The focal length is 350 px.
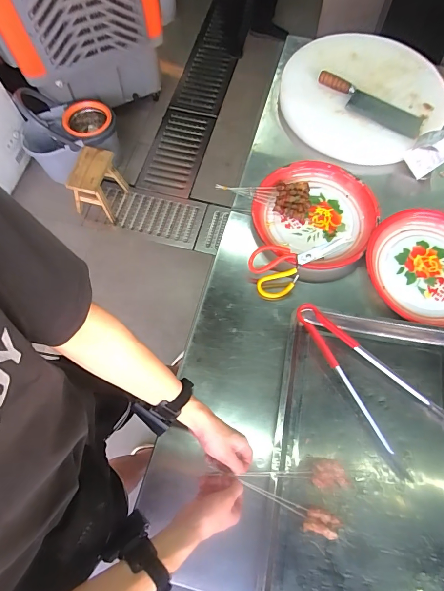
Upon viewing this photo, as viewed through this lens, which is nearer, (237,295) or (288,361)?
(288,361)

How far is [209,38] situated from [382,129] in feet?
6.129

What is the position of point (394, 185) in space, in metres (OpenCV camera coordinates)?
(0.477, -0.298, 0.972)

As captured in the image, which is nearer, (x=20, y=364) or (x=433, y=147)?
(x=20, y=364)

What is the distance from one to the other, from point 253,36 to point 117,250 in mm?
1553

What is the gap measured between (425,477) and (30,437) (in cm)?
69.9

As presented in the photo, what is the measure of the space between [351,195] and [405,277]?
0.808 feet

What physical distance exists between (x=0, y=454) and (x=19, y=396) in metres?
0.048

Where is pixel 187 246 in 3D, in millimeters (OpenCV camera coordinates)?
(-164, -237, 1788)

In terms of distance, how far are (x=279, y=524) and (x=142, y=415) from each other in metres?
0.336

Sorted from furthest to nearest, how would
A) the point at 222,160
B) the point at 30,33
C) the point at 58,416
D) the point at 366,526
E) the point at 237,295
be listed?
the point at 222,160 → the point at 30,33 → the point at 237,295 → the point at 366,526 → the point at 58,416

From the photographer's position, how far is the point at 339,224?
0.880 meters

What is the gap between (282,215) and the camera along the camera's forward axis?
2.890 feet

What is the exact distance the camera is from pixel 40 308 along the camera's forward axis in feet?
1.166

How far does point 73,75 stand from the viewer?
1.702 m

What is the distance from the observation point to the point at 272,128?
3.439ft

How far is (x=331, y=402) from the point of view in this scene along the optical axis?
0.716 m

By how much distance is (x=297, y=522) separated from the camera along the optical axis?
61.3 centimetres

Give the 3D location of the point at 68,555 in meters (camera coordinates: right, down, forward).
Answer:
(-0.189, 0.322, 0.424)

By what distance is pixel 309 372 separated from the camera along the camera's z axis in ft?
2.416

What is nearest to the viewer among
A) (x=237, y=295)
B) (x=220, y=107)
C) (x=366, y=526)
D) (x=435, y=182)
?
(x=366, y=526)

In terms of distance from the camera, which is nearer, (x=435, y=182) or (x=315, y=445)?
(x=315, y=445)

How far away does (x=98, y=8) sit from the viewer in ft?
4.957
